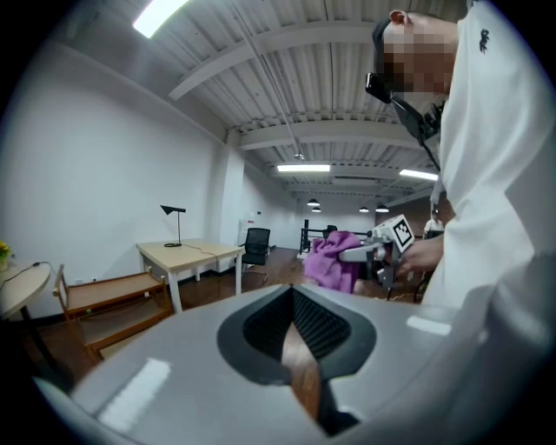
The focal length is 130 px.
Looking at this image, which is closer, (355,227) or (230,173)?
(230,173)

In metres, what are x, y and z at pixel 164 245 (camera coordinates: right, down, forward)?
(-1.279, 0.272, 1.168)

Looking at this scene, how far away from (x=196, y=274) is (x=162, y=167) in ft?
5.294

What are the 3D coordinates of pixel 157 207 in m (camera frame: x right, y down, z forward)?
(-1.501, -0.170, 1.263)

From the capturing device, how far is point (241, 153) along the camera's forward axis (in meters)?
2.462

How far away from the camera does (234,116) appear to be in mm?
1835

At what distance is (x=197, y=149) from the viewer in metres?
1.703

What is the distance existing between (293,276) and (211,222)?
5.858 ft

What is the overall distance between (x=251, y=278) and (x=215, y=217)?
1223mm

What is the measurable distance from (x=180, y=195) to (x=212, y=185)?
0.658 meters

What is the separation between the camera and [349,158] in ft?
10.140

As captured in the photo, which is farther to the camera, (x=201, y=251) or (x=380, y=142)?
(x=380, y=142)

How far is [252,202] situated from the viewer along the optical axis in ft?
11.129

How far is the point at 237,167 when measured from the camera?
238.6 centimetres

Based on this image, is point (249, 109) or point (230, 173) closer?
point (249, 109)

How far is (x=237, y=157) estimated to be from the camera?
2.355 m

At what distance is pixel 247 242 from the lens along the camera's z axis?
7.879ft

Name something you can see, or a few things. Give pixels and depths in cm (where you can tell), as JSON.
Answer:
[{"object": "cloth", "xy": [330, 260], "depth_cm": 24.4}, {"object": "shelf", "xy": [108, 295]}]
